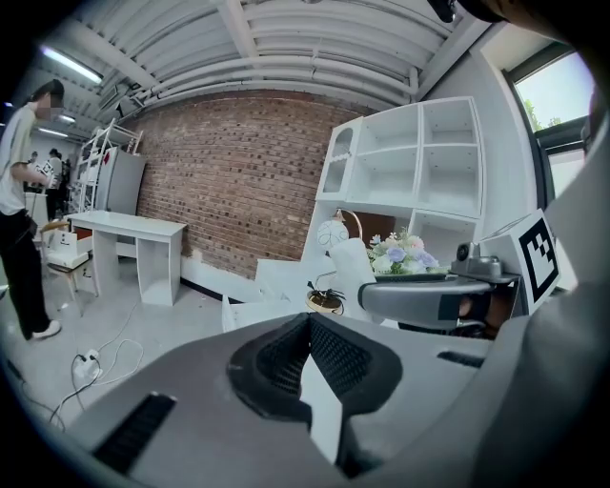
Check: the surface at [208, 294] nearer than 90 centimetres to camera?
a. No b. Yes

a

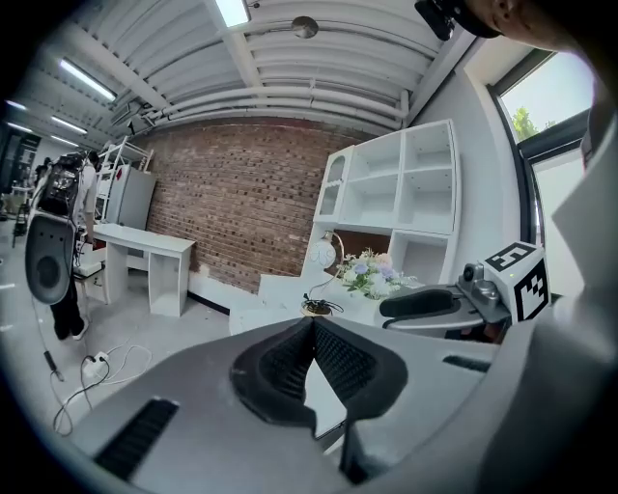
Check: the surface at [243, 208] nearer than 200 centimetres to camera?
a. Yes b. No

a

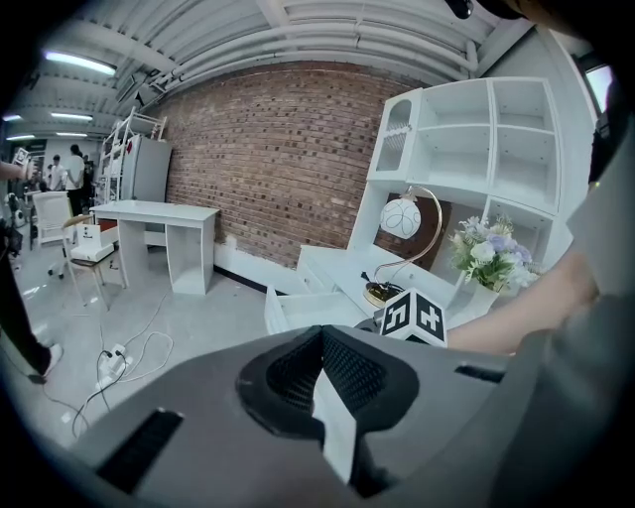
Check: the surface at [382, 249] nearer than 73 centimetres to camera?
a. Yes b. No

b

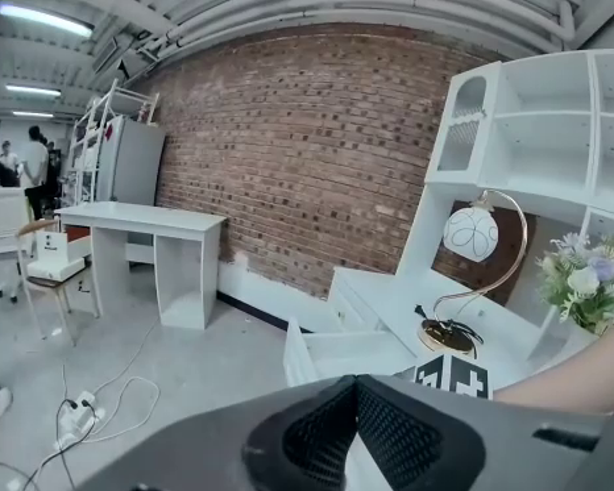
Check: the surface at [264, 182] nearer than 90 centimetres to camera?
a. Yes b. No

b

